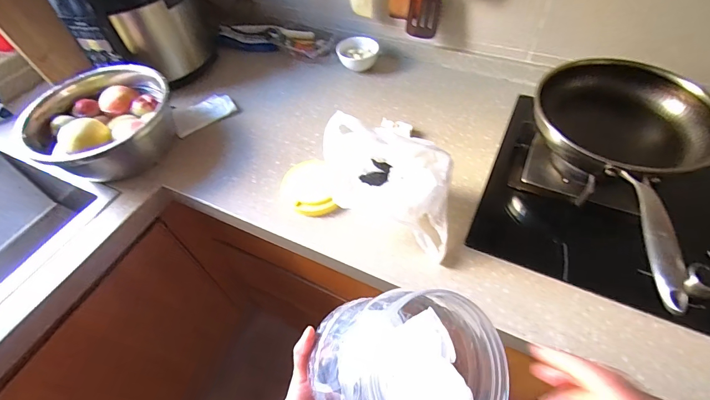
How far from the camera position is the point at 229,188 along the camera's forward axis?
69.0 centimetres

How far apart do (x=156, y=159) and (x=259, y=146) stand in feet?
0.671

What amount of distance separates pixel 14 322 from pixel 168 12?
0.672 meters

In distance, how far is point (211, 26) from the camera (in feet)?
3.295

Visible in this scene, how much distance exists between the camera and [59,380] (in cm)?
65.4

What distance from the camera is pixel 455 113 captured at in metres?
0.779

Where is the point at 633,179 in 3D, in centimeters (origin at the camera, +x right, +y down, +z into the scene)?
(38.5, -2.9, 49.4)

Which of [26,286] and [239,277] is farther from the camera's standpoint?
[239,277]

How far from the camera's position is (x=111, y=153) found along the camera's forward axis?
643 mm

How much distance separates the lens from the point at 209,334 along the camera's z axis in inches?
40.43

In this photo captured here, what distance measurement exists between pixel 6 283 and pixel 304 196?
0.500m

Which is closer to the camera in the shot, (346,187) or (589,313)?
(589,313)

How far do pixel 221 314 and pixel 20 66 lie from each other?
0.817m

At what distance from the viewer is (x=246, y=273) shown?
1100 mm

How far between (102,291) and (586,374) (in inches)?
30.62

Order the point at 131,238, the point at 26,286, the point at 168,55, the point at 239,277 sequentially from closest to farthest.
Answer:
the point at 26,286 < the point at 131,238 < the point at 168,55 < the point at 239,277

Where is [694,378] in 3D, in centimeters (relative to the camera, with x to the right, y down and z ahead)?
(43.5, 22.9, 45.8)

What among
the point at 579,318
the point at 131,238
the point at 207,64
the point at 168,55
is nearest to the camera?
the point at 579,318

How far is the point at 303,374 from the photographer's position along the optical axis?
372 mm

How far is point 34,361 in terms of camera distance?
61.3 centimetres

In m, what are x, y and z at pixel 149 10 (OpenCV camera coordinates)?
(-0.454, -0.417, 0.789)

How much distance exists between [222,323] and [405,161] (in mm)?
797
